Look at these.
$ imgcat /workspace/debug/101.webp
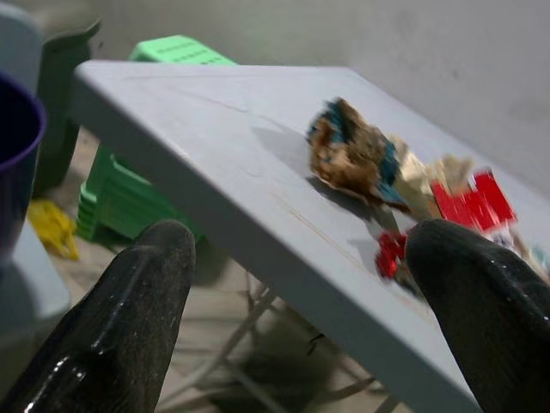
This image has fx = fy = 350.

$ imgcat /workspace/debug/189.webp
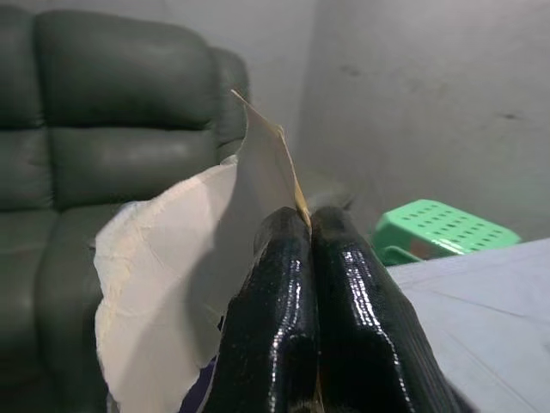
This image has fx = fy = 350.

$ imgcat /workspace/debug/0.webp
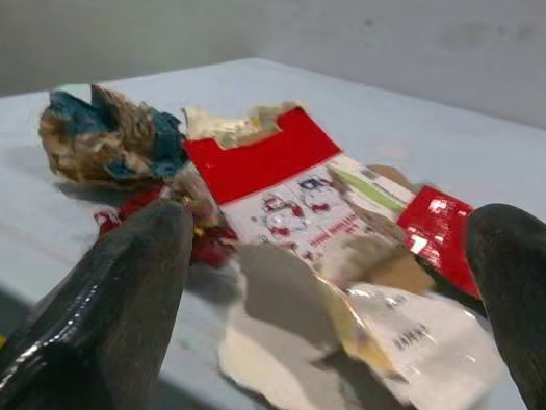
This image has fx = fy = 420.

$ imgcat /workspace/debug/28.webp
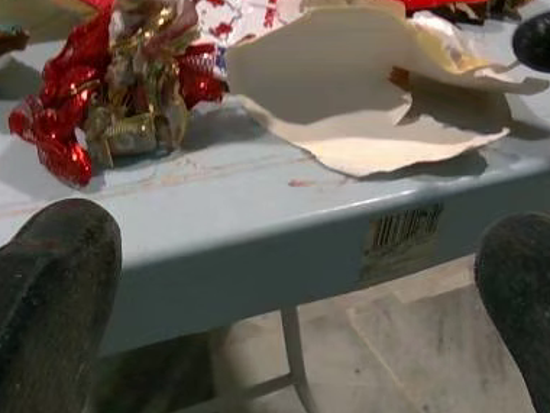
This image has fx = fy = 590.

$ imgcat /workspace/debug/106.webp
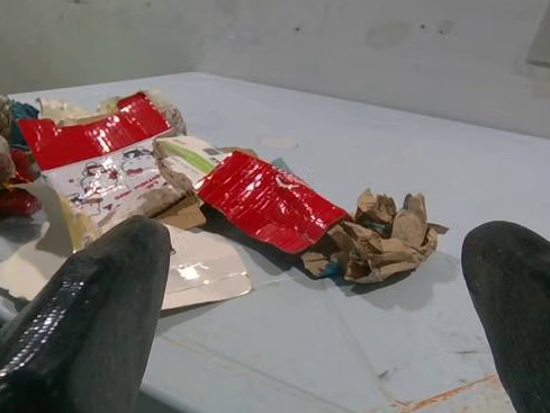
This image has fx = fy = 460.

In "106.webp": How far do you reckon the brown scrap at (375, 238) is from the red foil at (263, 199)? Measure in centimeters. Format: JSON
{"estimate_cm": 8.5}
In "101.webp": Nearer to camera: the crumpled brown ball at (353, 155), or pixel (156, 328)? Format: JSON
{"estimate": "pixel (156, 328)"}
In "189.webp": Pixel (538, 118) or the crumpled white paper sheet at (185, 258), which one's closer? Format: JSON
{"estimate": "crumpled white paper sheet at (185, 258)"}
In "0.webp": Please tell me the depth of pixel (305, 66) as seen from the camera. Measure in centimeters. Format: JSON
{"estimate_cm": 88.5}
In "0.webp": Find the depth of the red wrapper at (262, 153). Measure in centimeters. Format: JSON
{"estimate_cm": 30.8}
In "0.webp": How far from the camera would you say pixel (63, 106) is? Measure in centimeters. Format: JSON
{"estimate_cm": 30.9}
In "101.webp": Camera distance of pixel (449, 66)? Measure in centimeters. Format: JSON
{"estimate_cm": 82.8}
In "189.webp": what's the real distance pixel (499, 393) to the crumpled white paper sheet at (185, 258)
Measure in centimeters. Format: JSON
{"estimate_cm": 19.7}
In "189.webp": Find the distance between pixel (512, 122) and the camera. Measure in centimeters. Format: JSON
{"estimate_cm": 88.1}
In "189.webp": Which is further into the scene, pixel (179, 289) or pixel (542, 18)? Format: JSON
{"estimate": "pixel (542, 18)"}
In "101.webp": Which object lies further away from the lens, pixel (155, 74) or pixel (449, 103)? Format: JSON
{"estimate": "pixel (449, 103)"}
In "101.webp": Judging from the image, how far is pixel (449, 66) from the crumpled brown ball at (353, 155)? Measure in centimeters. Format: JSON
{"estimate_cm": 67.0}
